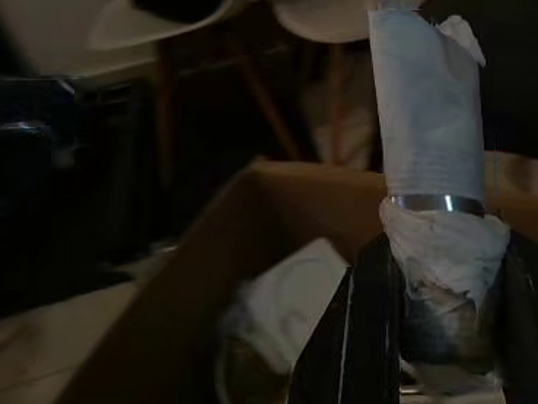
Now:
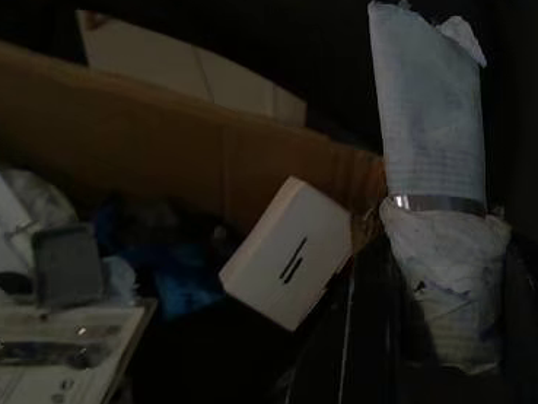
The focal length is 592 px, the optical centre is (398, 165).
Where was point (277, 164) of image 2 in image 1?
out of view
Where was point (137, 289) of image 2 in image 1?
hidden
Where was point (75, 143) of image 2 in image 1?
hidden
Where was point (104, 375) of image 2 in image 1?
out of view
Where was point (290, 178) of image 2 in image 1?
out of view
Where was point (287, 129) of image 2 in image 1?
out of view
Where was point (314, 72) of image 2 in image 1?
out of view
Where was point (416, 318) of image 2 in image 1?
on the gripper
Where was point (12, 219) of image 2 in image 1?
hidden
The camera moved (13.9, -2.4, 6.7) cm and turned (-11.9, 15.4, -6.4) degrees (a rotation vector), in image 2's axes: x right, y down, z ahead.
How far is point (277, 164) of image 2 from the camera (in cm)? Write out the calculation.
Match in image 1: out of view, so can't triangulate
Estimated depth ≈ 47.7 cm
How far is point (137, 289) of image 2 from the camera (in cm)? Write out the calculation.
Match in image 1: hidden, so can't triangulate
Estimated depth ≈ 45.9 cm
